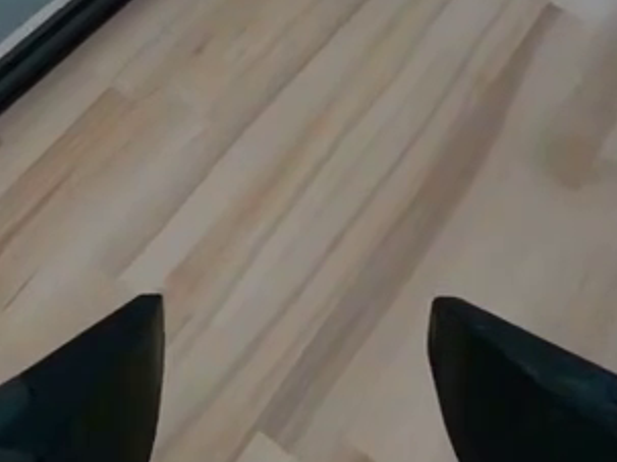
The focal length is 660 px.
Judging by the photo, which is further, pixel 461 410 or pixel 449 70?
pixel 449 70

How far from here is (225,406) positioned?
37.6cm

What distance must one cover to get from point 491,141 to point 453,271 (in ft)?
0.364

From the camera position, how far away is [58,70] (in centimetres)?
43.7

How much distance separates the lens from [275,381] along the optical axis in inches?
15.28

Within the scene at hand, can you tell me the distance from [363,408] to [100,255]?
0.182m

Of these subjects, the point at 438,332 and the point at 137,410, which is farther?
the point at 438,332

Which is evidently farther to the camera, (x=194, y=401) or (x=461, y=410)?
(x=194, y=401)

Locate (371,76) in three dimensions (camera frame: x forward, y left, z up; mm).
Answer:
(492, -45, 115)

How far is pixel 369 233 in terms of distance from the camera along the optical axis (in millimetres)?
440

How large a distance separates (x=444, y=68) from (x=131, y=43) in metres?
0.235

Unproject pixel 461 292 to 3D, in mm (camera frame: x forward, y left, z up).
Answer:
(438, -97, -39)

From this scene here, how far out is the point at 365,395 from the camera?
1.302 feet

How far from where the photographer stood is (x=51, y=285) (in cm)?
38.0

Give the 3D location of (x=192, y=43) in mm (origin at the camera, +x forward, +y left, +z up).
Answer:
(469, 85, 136)

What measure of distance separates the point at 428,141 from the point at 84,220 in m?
0.245

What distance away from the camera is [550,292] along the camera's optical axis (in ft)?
1.483

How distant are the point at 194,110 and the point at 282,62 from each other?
7.8 centimetres

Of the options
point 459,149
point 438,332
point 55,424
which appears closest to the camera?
point 55,424

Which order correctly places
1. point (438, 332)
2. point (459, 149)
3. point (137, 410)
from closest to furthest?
point (137, 410), point (438, 332), point (459, 149)

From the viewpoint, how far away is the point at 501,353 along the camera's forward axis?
0.086m

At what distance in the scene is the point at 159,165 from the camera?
0.425 metres
